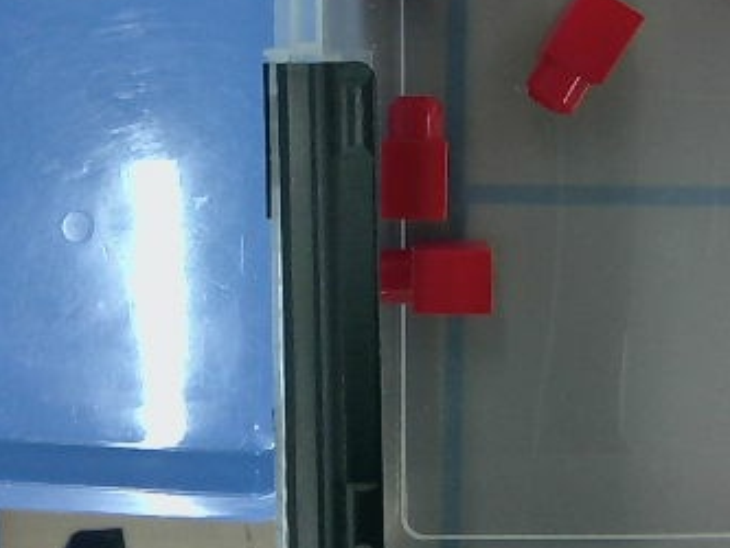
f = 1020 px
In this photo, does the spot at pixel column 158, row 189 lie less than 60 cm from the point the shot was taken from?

Yes

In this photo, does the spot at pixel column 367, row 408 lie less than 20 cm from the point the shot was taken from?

No

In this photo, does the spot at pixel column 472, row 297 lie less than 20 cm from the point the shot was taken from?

No

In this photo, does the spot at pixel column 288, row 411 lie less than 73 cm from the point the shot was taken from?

Yes

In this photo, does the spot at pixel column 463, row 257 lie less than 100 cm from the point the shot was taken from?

Yes

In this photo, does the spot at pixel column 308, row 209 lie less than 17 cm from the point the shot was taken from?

No

